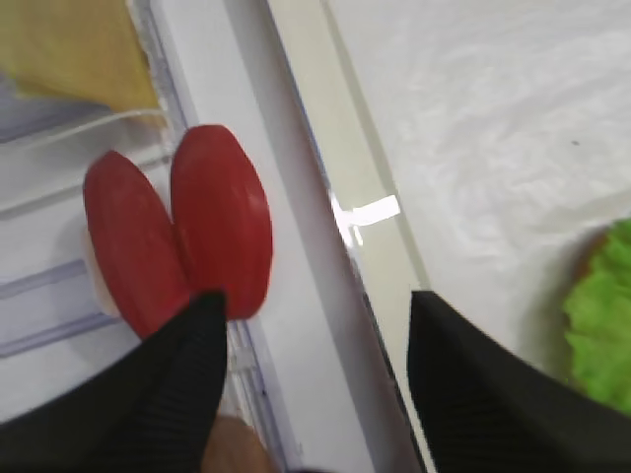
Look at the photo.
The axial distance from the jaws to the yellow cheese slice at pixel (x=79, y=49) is 11.2 cm.
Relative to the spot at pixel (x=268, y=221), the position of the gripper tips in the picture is lower.
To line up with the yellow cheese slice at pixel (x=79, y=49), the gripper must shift left.
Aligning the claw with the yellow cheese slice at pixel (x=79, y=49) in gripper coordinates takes 9.8 cm to the left and 6.0 cm up.
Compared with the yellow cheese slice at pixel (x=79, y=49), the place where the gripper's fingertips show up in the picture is lower.
